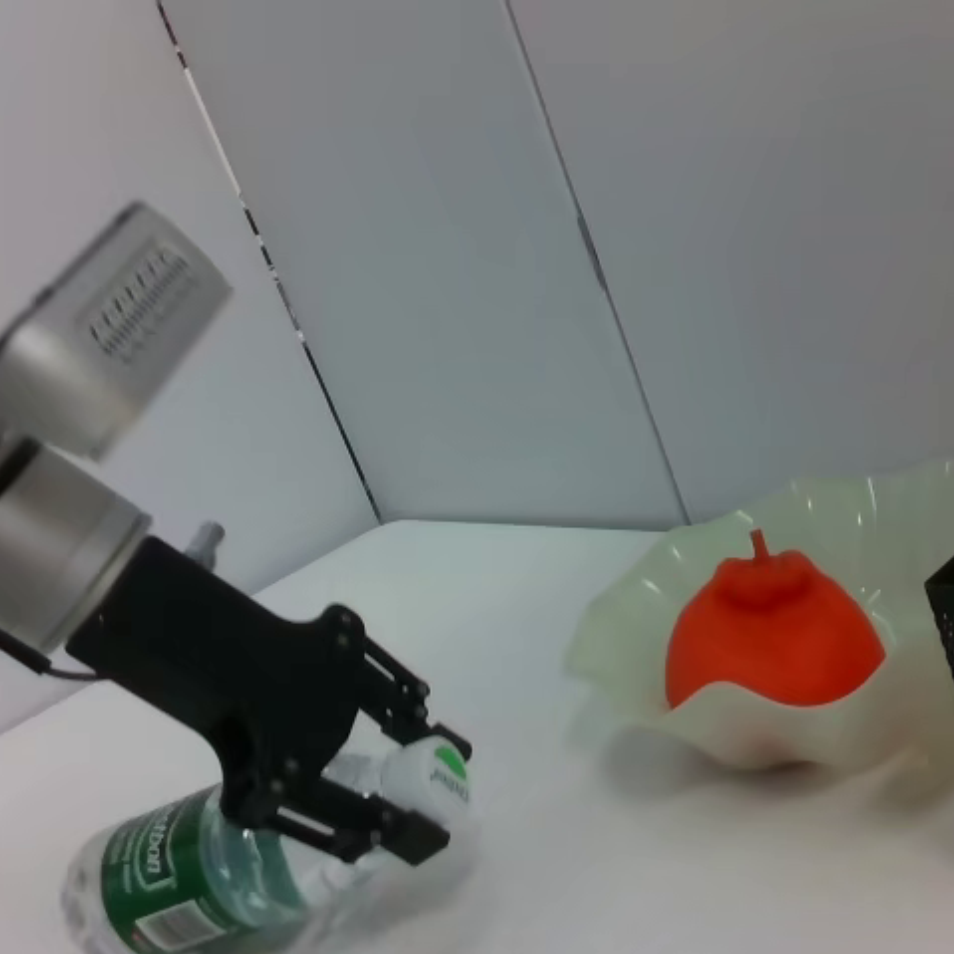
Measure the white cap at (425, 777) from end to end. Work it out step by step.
Real size ≈ 2.8 cm
Edge pixels: (425, 739), (425, 815)
Size in pixels = 815 - 739 = 76 px
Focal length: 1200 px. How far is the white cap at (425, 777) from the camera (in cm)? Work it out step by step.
Distance = focal length · real size / size in pixels = 1200 · 2.8 / 76 = 44.2 cm
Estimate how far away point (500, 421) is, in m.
0.899
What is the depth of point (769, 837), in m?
0.442
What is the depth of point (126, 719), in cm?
82.5
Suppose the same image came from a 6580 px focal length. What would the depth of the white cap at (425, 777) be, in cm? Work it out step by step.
Distance = focal length · real size / size in pixels = 6580 · 2.8 / 76 = 242.4 cm
